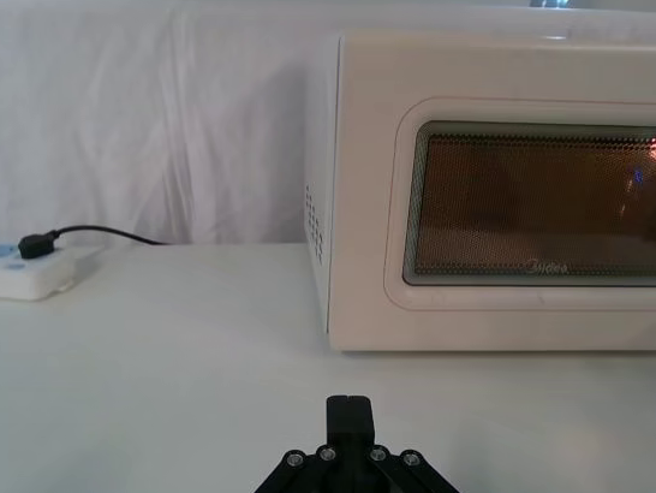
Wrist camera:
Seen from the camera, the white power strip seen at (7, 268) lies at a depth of 468 mm.
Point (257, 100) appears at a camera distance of 627 mm.
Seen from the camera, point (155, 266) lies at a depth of 562 mm.
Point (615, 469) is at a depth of 301 mm.
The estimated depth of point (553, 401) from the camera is 358 mm.
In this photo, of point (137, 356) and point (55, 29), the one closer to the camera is point (137, 356).
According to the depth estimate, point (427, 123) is 321 mm from the camera.
